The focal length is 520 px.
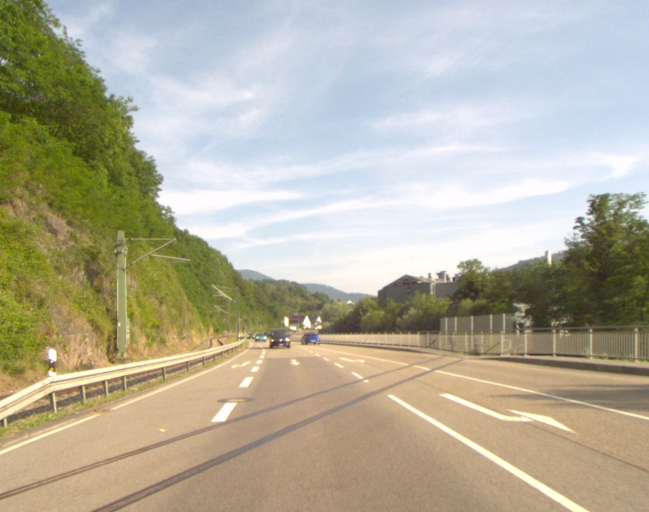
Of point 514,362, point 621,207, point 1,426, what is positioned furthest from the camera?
point 621,207

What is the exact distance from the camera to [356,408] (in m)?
10.6

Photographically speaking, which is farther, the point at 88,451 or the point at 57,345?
the point at 57,345

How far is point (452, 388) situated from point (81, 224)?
93.8 feet

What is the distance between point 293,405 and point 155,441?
12.8ft

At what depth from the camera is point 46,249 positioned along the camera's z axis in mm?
28749

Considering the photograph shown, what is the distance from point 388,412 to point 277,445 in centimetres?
303

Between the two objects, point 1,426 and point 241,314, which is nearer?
point 1,426

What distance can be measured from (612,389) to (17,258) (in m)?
25.3

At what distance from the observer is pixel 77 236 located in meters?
32.3

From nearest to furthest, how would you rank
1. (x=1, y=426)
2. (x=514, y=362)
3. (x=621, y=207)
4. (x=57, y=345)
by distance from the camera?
(x=1, y=426), (x=514, y=362), (x=57, y=345), (x=621, y=207)

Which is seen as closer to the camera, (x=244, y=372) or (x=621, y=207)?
(x=244, y=372)

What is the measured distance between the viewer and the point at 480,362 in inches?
816

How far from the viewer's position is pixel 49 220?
100.0 ft

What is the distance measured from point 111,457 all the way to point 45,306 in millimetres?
19337

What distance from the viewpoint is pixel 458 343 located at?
31.7 m

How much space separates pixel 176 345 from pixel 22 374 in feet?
99.4

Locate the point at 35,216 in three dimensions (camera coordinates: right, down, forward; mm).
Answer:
(-16432, -2085, 30138)

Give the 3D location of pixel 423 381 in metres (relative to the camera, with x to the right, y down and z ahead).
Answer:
(2.87, 3.69, 14.87)

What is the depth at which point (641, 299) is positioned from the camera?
6099cm

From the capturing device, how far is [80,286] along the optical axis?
30.8 metres

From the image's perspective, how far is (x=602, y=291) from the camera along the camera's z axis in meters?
60.6

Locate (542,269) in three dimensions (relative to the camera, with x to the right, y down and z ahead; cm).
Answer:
(2803, 217, 6861)
